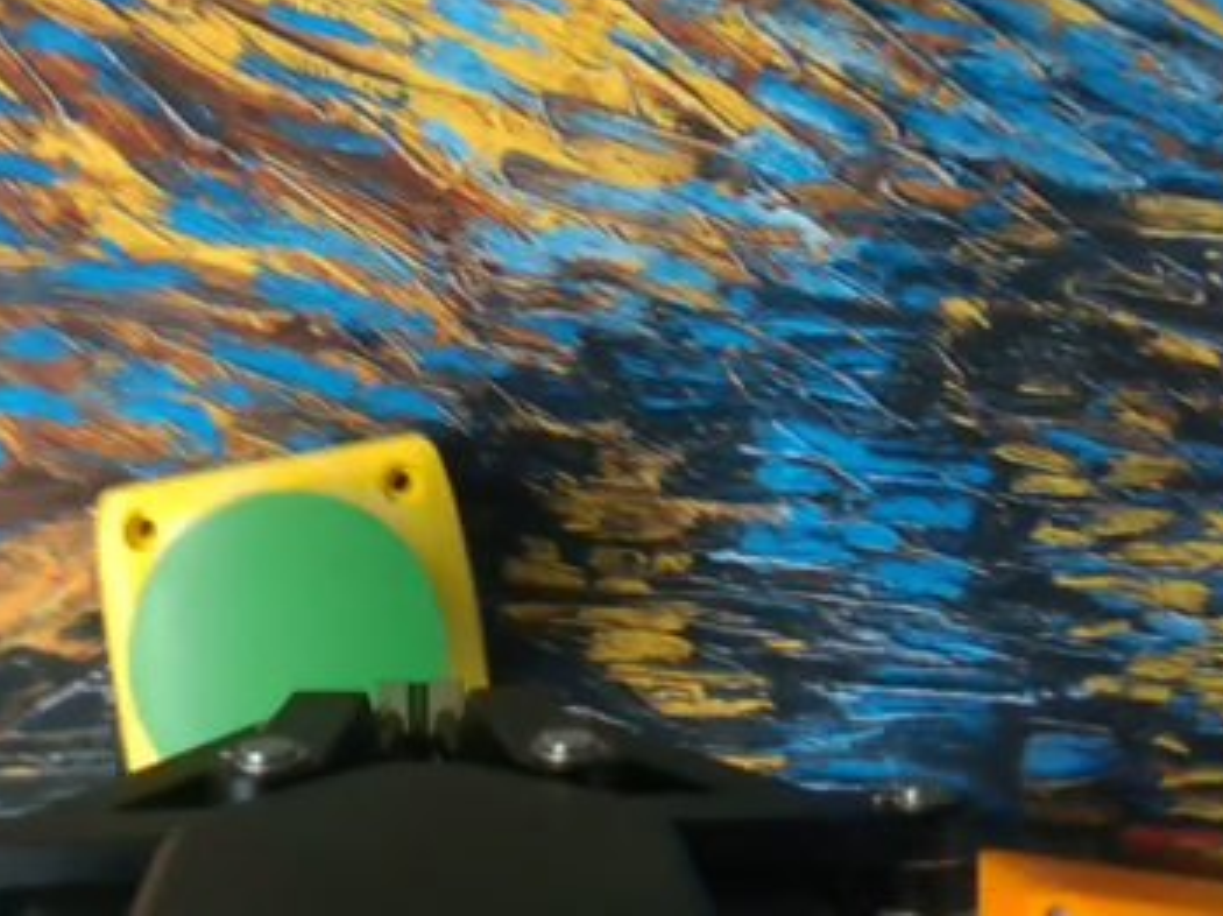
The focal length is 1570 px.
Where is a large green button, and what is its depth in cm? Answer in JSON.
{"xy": [284, 603], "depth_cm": 29.6}
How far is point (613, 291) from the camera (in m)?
0.391
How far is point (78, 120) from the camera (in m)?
0.390
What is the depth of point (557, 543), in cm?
38.5
